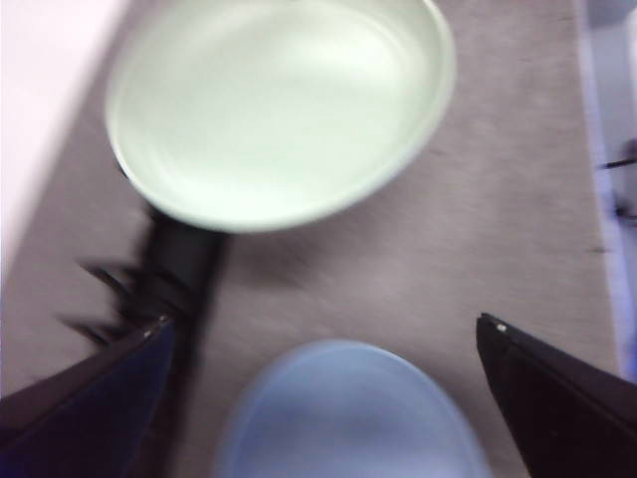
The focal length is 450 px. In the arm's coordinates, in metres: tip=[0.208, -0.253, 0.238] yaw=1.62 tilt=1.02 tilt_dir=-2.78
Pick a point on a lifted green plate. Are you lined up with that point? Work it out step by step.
Lifted green plate: at (280, 111)
Spot straight below the gripper: (485, 448)
Offset right in the picture: about -0.071 m
Offset up in the picture: about 0.206 m
Picture right, in the arm's axes = (cos(yaw), sin(yaw)) = (cos(1.62), sin(1.62)) = (-0.049, 0.999)
Picture up, in the arm's axes = (-sin(yaw), cos(yaw)) = (-0.999, -0.049)
Move = offset right * picture right + offset up * picture up = -0.071 * (-0.049, 0.999) + 0.206 * (-0.999, -0.049) = (-0.202, -0.081) m
New position = tip + move = (0.208, -0.253) + (-0.202, -0.081) = (0.006, -0.334) m
Length of the move = sqrt((-0.202)^2 + (-0.081)^2) = 0.218 m
Lined up (within 0.02 m)? 0.218 >= 0.02, so no
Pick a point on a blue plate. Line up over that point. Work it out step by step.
Blue plate: at (348, 412)
Spot straight below the gripper: (485, 448)
Offset right in the picture: about -0.096 m
Offset up in the picture: about 0.032 m
Picture right, in the arm's axes = (cos(yaw), sin(yaw)) = (cos(1.62), sin(1.62)) = (-0.049, 0.999)
Picture up, in the arm's axes = (-sin(yaw), cos(yaw)) = (-0.999, -0.049)
Move = offset right * picture right + offset up * picture up = -0.096 * (-0.049, 0.999) + 0.032 * (-0.999, -0.049) = (-0.027, -0.097) m
New position = tip + move = (0.208, -0.253) + (-0.027, -0.097) = (0.181, -0.350) m
Length of the move = sqrt((-0.027)^2 + (-0.097)^2) = 0.101 m
Already lined up (within 0.02 m)? 0.101 >= 0.02, so no
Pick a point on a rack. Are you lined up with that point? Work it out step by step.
Rack: at (164, 280)
Spot straight below the gripper: (485, 448)
Offset right in the picture: about -0.258 m
Offset up in the picture: about 0.161 m
Picture right, in the arm's axes = (cos(yaw), sin(yaw)) = (cos(1.62), sin(1.62)) = (-0.049, 0.999)
Picture up, in the arm's axes = (-sin(yaw), cos(yaw)) = (-0.999, -0.049)
Move = offset right * picture right + offset up * picture up = -0.258 * (-0.049, 0.999) + 0.161 * (-0.999, -0.049) = (-0.148, -0.266) m
New position = tip + move = (0.208, -0.253) + (-0.148, -0.266) = (0.060, -0.519) m
Length of the move = sqrt((-0.148)^2 + (-0.266)^2) = 0.304 m
Lined up (within 0.02 m)? 0.304 >= 0.02, so no
